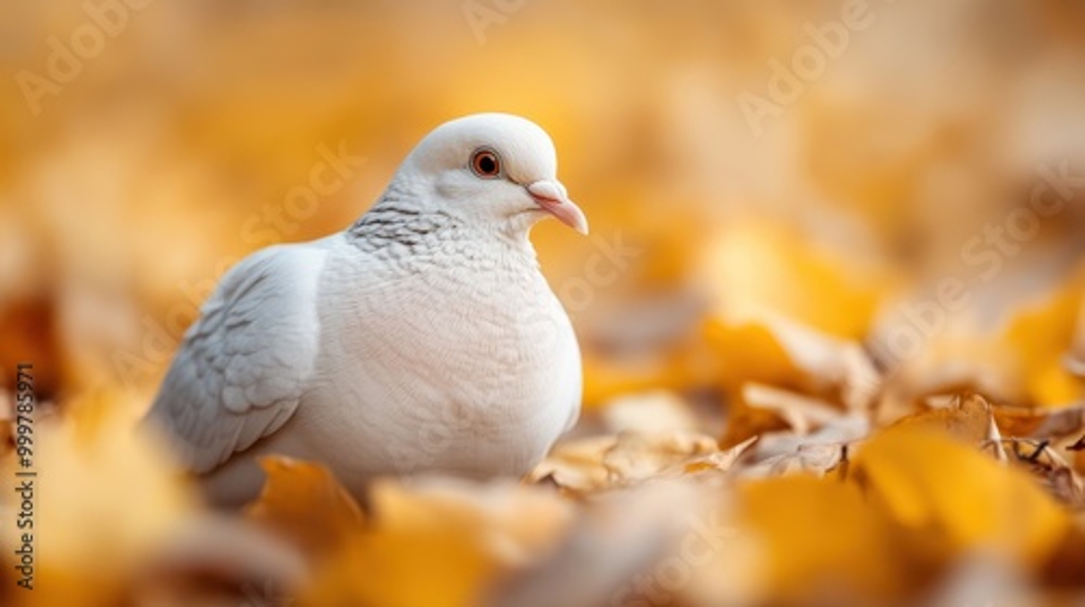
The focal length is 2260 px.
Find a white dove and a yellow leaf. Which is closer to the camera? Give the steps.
White dove: at (391, 330), depth ≈ 72.0 cm
Yellow leaf: at (958, 499), depth ≈ 61.7 cm
Depths: 61.7 < 72.0
Answer: yellow leaf
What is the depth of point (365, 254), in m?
0.744
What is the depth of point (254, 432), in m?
0.724
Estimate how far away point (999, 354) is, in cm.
95.0
